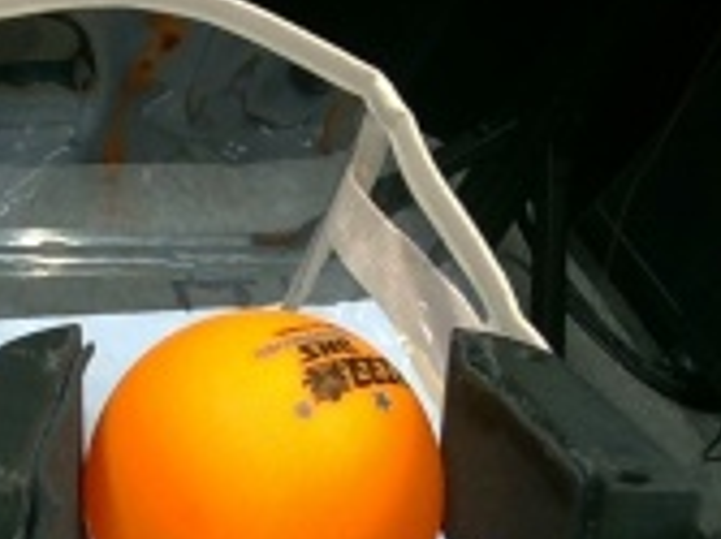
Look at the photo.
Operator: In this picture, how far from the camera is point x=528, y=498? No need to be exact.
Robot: 8 centimetres
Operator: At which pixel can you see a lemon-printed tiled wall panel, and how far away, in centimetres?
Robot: not in view
